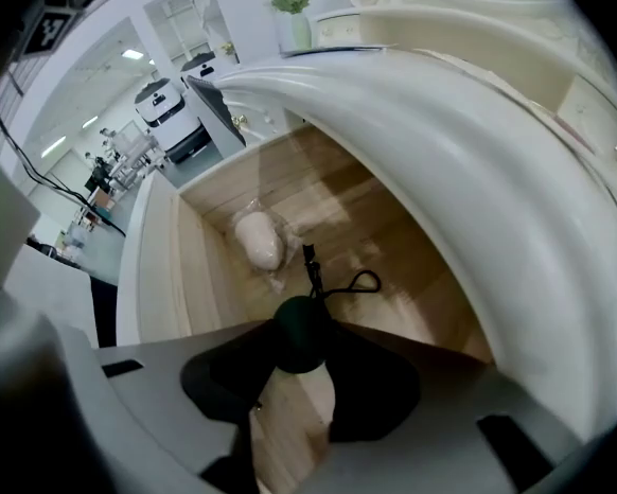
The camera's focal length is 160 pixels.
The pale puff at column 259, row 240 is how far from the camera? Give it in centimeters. 13.3 centimeters
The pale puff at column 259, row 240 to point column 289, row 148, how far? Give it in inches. 3.4 inches
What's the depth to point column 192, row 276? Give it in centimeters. 9.2 centimeters
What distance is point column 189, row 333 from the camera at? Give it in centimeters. 6.7 centimeters
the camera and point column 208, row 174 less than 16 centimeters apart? yes
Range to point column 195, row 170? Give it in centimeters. 159.6 centimeters
